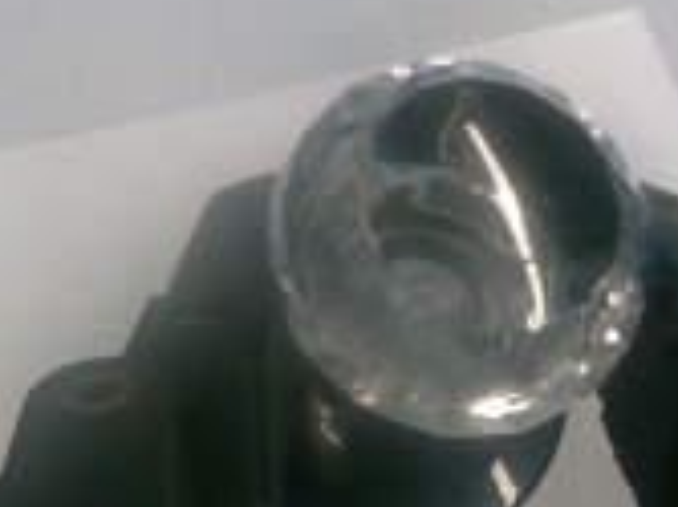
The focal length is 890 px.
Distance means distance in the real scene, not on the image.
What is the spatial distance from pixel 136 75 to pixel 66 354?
0.164 feet

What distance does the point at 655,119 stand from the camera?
0.522ft

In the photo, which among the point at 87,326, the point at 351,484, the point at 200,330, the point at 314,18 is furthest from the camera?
the point at 314,18

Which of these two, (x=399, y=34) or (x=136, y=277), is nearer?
(x=136, y=277)

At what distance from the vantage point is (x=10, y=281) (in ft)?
0.446

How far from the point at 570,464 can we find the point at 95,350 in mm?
73

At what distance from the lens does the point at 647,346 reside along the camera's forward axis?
89 mm

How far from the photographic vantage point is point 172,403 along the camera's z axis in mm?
72

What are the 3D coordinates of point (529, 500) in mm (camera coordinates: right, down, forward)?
(28, 37, 131)

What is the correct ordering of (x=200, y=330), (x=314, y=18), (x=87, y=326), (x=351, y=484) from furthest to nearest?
(x=314, y=18)
(x=87, y=326)
(x=351, y=484)
(x=200, y=330)

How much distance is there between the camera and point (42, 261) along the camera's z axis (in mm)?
138

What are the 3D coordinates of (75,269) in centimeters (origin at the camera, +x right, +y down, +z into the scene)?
(-4.0, 0.2, 13.8)

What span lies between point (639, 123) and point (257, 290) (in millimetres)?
100

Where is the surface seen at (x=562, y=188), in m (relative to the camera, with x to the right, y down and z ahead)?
(0.023, -0.007, 0.092)

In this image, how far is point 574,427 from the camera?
0.444 feet

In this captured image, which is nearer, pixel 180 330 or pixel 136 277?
pixel 180 330

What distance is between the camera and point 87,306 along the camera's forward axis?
136 mm

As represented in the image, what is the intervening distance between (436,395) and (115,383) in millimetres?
29

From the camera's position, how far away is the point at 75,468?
0.211 feet

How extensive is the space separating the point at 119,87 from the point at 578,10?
0.087 m

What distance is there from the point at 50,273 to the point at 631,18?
0.116 metres

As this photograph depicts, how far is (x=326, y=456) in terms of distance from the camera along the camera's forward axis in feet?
0.336
